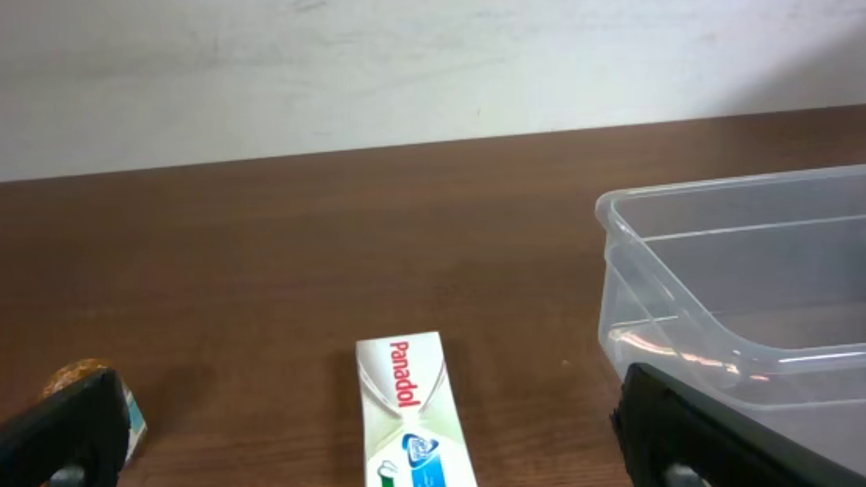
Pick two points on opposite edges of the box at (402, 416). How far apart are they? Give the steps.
Physical span ≈ 4.6 cm
Opposite edges: (364, 419), (456, 413)
Apparent span = √((456 − 364)² + (419 − 413)²) = 92 px
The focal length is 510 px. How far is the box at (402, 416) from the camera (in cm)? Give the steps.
Distance from the camera = focal length × physical span ÷ apparent span = 510 × 4.6 ÷ 92 = 25.5 cm
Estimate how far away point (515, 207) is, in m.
0.47
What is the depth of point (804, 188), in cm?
29.2
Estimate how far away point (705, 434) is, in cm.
7.1
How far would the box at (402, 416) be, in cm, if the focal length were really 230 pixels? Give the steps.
Distance from the camera = focal length × physical span ÷ apparent span = 230 × 4.6 ÷ 92 = 11.5 cm
